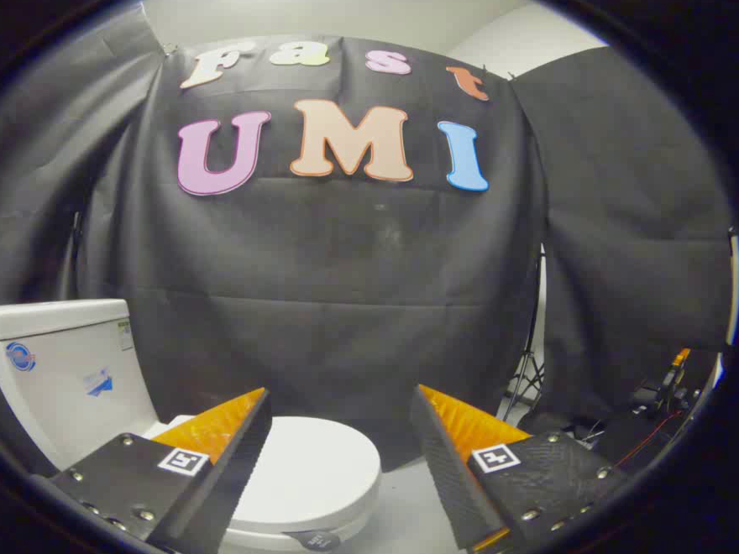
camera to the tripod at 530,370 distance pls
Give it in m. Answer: Around 0.930 m.
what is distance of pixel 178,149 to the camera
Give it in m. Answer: Its depth is about 0.648 m.
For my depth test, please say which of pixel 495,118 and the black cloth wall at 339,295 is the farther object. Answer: That would be pixel 495,118.
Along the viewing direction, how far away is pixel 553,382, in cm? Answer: About 79.2 cm.
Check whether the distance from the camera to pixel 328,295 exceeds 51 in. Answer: No.
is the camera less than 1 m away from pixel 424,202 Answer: Yes.
